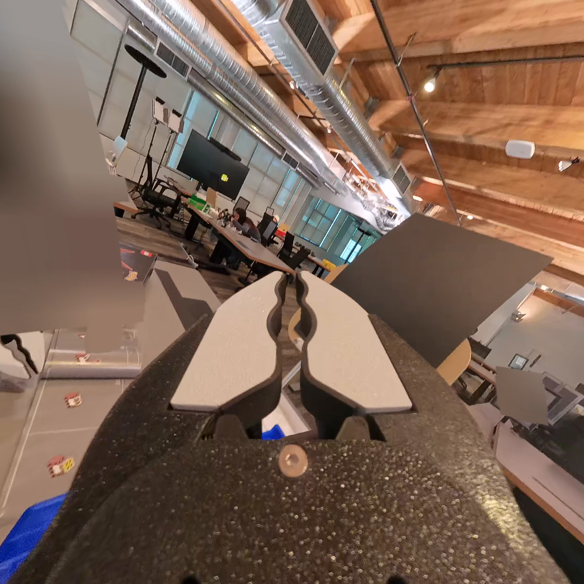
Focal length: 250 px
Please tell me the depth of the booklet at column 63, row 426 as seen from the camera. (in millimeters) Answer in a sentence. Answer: The booklet at column 63, row 426 lies at roughly 333 millimeters from the camera.
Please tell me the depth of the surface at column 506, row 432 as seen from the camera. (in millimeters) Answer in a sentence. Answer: The surface at column 506, row 432 lies at roughly 1578 millimeters from the camera.
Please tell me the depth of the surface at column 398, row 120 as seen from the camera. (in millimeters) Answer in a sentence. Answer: The surface at column 398, row 120 lies at roughly 3526 millimeters from the camera.
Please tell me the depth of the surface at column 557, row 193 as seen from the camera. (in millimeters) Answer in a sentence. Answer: The surface at column 557, row 193 lies at roughly 3207 millimeters from the camera.
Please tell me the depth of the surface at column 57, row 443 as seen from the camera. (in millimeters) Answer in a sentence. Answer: The surface at column 57, row 443 lies at roughly 316 millimeters from the camera.
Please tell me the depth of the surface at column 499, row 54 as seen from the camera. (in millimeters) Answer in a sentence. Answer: The surface at column 499, row 54 lies at roughly 2273 millimeters from the camera.
